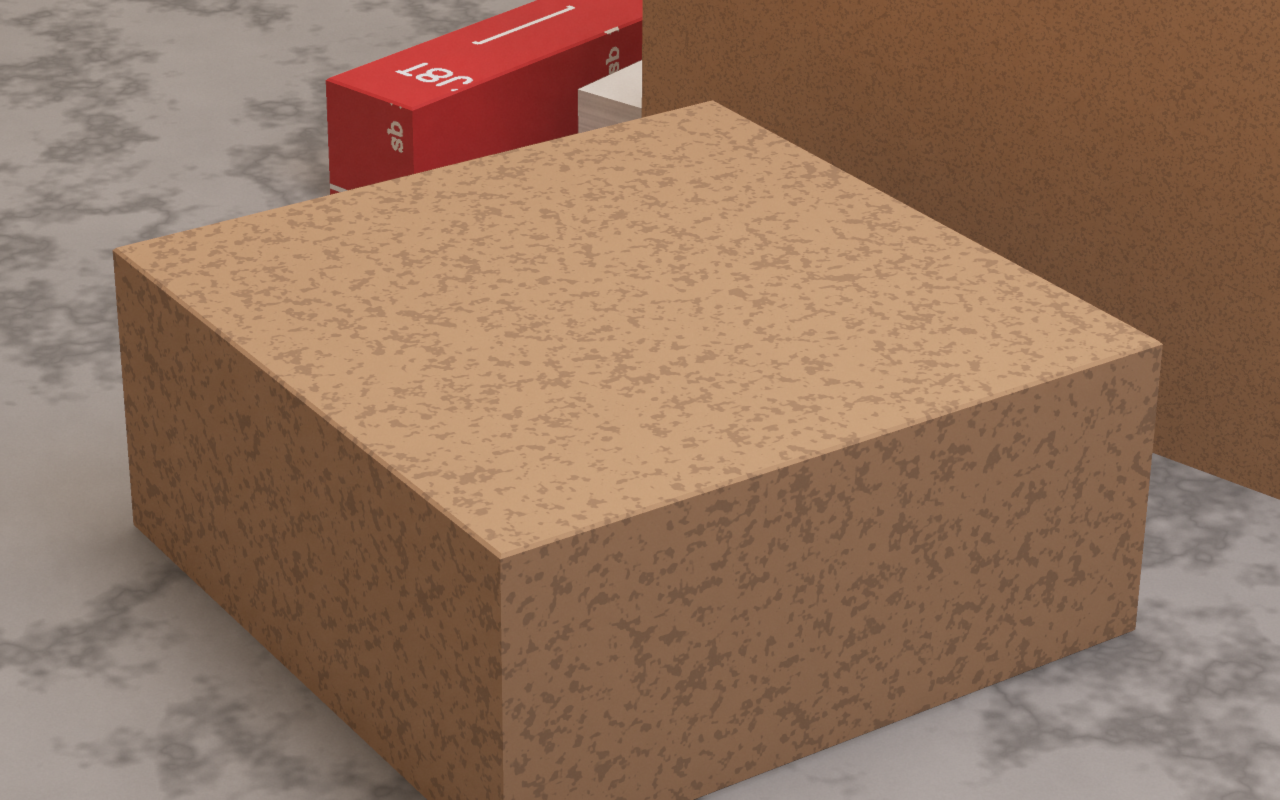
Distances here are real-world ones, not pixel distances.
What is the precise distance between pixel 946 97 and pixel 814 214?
0.085 m

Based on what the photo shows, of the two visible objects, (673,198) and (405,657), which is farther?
(673,198)

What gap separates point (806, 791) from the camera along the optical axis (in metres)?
0.731

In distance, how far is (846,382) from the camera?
0.737 meters

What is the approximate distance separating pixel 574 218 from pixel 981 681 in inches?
6.48

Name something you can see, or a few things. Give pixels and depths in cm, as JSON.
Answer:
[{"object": "box", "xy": [632, 457], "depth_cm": 70.3}]

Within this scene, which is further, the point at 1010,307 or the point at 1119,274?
the point at 1119,274

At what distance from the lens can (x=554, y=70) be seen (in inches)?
41.15

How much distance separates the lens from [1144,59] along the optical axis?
0.839 meters

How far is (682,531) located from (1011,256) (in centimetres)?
23.6

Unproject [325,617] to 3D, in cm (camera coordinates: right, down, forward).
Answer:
(-7.6, 5.3, 74.8)

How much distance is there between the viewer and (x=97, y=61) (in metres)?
1.151

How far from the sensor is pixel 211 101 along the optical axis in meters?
1.117

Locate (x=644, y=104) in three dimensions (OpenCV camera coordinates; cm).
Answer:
(0.1, -9.3, 97.0)

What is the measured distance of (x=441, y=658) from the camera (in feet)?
2.296

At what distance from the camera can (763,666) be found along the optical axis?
0.723 meters

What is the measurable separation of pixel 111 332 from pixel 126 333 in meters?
0.141

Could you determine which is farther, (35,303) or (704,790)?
(35,303)
